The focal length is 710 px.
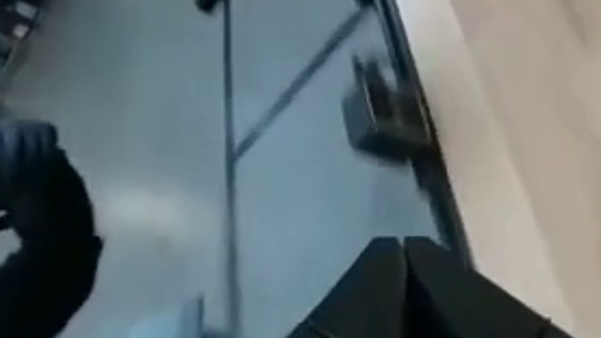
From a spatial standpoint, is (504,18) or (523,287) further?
(504,18)

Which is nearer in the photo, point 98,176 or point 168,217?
point 168,217

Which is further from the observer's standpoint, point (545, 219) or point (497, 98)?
point (497, 98)

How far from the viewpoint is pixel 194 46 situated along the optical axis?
138.34 inches

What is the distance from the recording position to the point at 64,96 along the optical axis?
17.703 ft

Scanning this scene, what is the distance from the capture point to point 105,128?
4.46 metres

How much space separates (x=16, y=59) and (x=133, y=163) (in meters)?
2.92

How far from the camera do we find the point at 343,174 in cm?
205.2

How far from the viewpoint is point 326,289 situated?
1.95m

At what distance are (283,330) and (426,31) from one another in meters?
1.70

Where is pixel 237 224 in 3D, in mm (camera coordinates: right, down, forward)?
(-224, 197, 2544)

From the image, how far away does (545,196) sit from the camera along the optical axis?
13.98 inches

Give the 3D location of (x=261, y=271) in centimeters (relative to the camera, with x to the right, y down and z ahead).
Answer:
(-12.4, 33.2, 228.8)

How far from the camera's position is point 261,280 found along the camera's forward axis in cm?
226.8

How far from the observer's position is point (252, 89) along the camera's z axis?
9.156 ft

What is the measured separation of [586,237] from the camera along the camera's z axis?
12.92 inches

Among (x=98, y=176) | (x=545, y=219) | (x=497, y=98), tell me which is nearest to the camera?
(x=545, y=219)

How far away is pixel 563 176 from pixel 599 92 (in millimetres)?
46

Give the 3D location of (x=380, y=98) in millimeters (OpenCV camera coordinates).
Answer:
(50, -44, 429)

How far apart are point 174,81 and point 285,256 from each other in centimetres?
169.5

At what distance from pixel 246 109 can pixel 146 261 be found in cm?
91.9

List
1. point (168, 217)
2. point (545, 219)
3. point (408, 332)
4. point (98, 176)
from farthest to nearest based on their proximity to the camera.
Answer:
point (98, 176)
point (168, 217)
point (545, 219)
point (408, 332)

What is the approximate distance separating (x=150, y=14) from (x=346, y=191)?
2.76m
